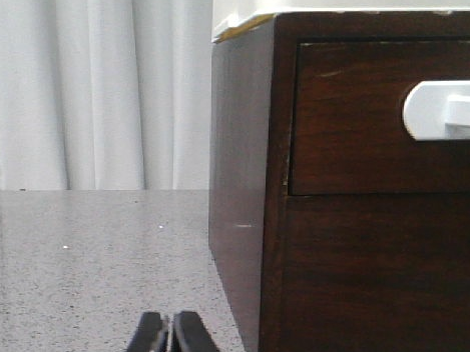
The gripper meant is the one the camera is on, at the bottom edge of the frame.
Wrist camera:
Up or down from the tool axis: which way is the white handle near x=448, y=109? Up.
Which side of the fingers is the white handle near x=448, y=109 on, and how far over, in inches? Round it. Right by 6 inches.
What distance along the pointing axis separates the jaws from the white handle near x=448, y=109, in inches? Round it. 6 inches.
